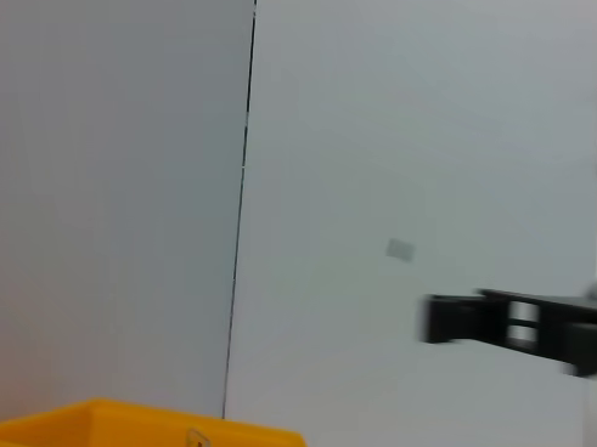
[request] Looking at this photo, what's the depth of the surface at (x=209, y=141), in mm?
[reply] Roughly 808 millimetres from the viewpoint.
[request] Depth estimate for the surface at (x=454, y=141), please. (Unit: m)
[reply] 0.805 metres from the camera.
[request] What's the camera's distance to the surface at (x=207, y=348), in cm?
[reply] Around 83.4 centimetres.
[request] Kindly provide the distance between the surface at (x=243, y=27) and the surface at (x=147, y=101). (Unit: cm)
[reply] Approximately 21.9 centimetres.
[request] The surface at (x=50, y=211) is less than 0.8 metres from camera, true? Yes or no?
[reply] yes
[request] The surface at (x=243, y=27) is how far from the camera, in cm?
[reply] Approximately 86.5 centimetres.
